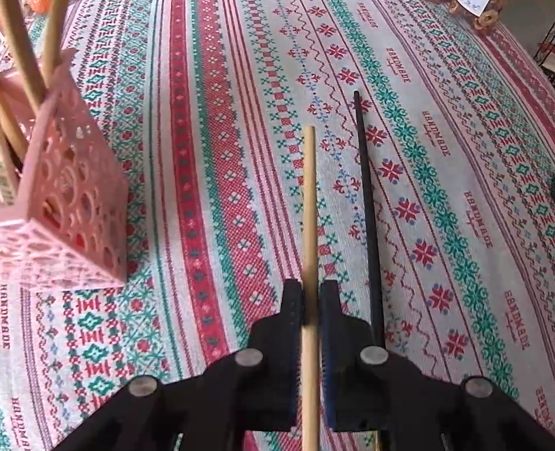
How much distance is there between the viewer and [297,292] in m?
0.115

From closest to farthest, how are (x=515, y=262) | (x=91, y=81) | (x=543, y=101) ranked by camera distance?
(x=515, y=262), (x=91, y=81), (x=543, y=101)

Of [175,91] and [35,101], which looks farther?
[175,91]

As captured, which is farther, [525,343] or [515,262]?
[515,262]

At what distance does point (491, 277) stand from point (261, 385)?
170 mm

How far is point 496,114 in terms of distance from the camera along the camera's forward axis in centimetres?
23.0

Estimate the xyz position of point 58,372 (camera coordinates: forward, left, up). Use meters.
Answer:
(0.149, 0.124, -0.083)

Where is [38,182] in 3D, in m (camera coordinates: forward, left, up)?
(0.092, 0.080, 0.013)

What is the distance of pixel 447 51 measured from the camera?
0.257 m

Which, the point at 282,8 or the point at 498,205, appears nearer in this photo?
the point at 498,205

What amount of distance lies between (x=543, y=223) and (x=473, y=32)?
224 mm

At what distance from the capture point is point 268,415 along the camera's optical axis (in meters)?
0.069

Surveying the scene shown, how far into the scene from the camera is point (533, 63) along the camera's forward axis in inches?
10.55

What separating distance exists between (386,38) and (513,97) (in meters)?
0.132

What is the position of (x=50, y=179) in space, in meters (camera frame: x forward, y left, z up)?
(0.100, 0.081, 0.014)

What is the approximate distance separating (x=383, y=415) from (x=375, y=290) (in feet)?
0.363

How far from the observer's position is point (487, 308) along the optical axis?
17.1cm

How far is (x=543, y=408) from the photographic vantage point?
14.2 cm

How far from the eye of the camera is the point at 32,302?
0.162m

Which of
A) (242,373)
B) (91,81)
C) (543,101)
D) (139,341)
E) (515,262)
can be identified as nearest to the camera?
(242,373)

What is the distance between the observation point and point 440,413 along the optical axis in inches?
2.41

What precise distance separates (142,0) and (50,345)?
30.2 centimetres
